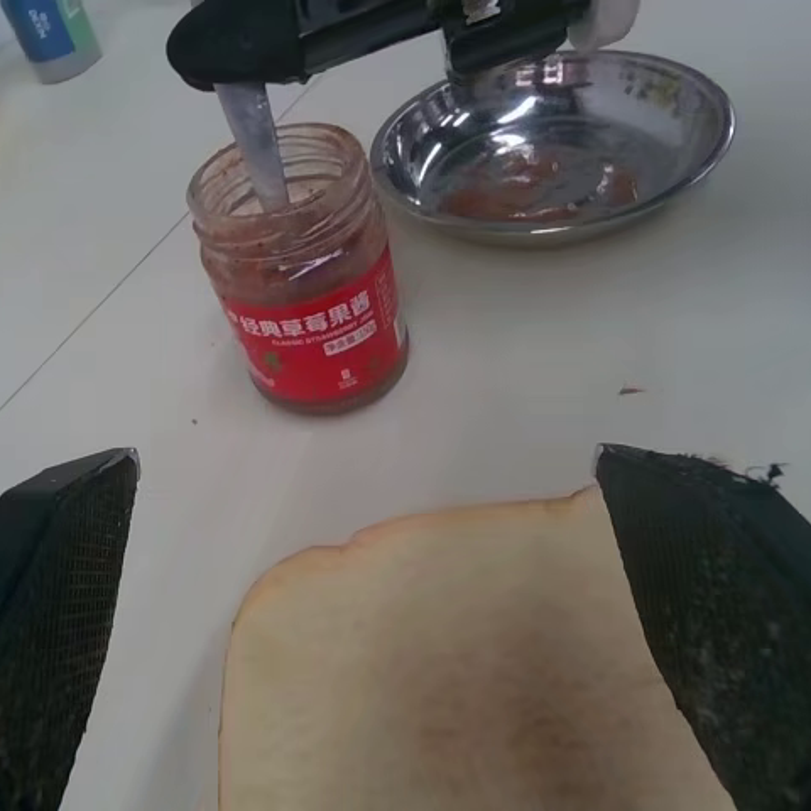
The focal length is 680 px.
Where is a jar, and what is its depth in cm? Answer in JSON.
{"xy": [303, 274], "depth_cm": 18.2}
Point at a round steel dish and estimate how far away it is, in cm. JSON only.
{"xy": [555, 151], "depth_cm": 29.6}
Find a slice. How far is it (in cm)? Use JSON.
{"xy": [450, 659], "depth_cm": 15.2}
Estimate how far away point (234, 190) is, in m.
0.192
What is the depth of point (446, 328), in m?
0.241
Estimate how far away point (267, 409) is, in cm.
23.6
